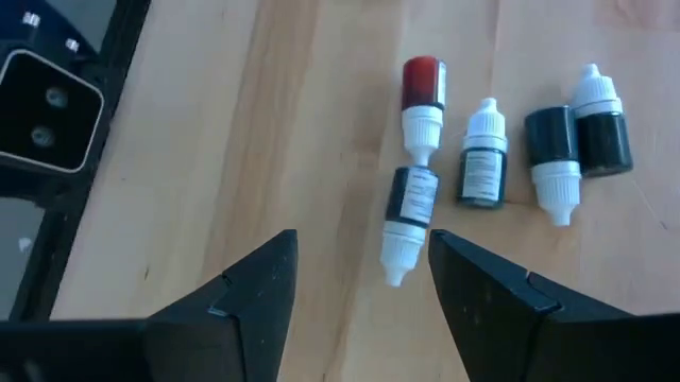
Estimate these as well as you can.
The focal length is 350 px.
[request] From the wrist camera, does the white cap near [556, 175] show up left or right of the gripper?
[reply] Right, as far as I can tell.
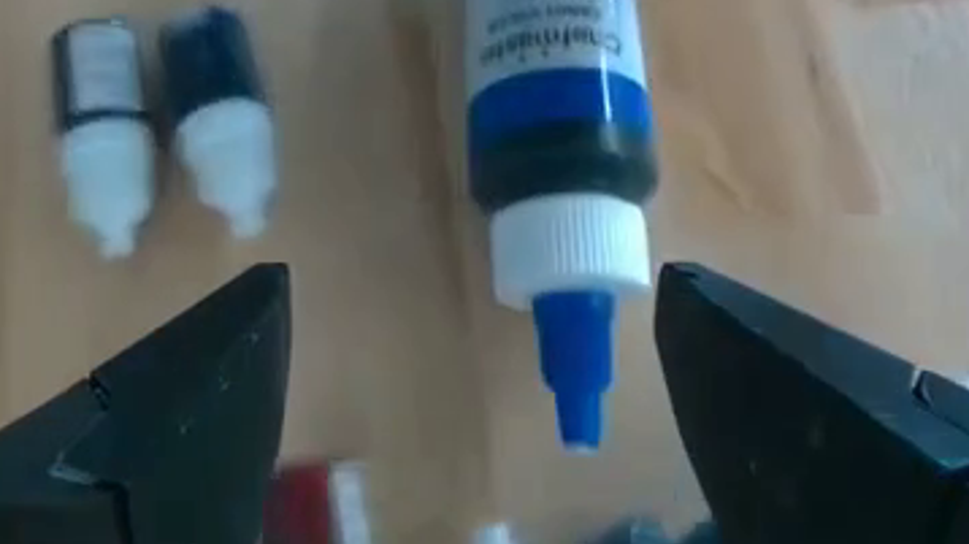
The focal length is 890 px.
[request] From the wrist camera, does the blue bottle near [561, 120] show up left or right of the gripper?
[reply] Right, as far as I can tell.
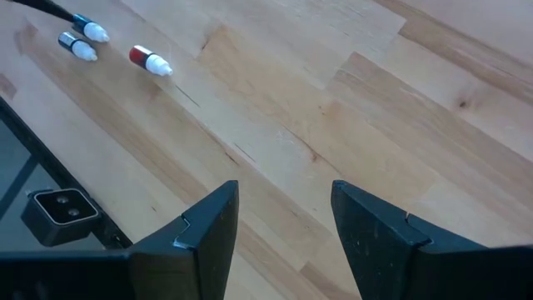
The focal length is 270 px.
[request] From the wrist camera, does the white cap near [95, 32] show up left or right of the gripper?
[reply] Left, as far as I can tell.
